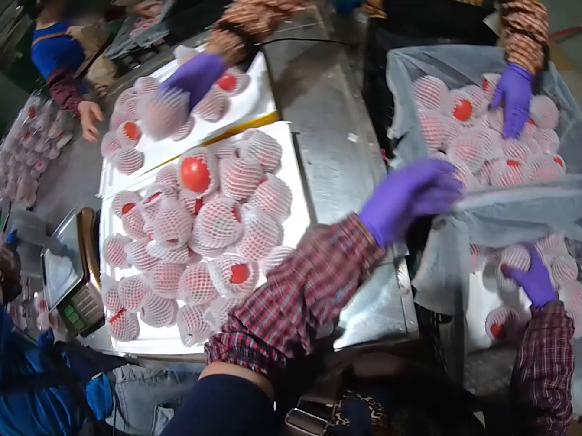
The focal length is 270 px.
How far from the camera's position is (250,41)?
428mm

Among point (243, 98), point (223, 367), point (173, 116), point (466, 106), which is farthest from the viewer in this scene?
point (243, 98)

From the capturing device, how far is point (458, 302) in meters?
0.32

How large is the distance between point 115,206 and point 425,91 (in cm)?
80.0

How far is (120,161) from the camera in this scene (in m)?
0.67

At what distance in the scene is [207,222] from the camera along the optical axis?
1.461 ft

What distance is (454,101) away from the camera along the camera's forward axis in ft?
1.48

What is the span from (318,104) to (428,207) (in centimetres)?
45.3

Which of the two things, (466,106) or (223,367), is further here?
(466,106)

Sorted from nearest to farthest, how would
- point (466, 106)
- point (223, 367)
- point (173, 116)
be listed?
point (223, 367) → point (173, 116) → point (466, 106)

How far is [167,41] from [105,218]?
0.85 meters

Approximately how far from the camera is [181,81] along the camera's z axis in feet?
1.25

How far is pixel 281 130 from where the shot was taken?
55.5 cm

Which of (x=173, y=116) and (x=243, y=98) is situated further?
(x=243, y=98)

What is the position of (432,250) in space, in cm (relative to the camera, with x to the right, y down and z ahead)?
(22.2, 5.2, 37.6)

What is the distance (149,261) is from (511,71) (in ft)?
2.93

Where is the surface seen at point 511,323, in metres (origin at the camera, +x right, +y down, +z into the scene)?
(0.507, 0.247, 0.425)

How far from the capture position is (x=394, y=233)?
276mm

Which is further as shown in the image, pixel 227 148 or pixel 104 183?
pixel 104 183

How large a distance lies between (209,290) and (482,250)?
0.63 meters

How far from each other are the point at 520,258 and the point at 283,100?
66.2 cm

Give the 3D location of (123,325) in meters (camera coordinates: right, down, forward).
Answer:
(-0.423, 0.257, 0.524)

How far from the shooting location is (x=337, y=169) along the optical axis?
57.0cm
